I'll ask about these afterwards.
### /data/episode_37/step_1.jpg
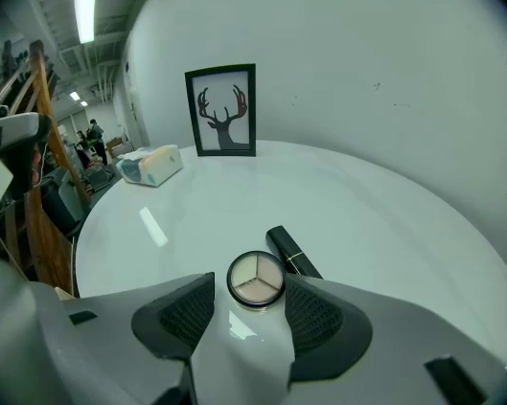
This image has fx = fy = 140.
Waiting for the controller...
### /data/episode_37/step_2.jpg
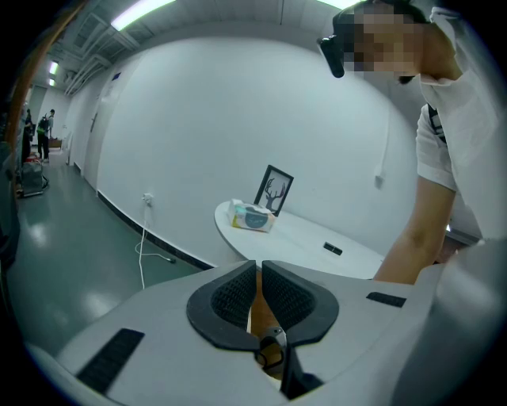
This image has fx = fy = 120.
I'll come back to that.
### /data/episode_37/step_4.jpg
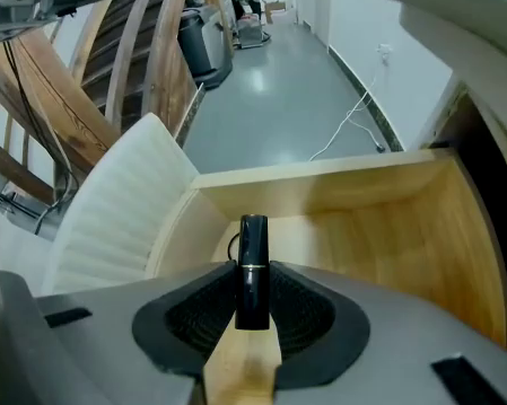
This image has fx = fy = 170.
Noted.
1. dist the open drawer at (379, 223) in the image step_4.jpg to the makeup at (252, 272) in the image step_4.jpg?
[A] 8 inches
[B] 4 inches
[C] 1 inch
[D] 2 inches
A
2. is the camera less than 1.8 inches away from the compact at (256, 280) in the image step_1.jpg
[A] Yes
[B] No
B
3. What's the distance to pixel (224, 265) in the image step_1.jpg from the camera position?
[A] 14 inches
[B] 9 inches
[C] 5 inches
C
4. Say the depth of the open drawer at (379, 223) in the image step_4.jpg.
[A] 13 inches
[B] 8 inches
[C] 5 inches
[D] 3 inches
B
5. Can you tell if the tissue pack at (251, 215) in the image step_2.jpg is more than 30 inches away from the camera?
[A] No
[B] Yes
A
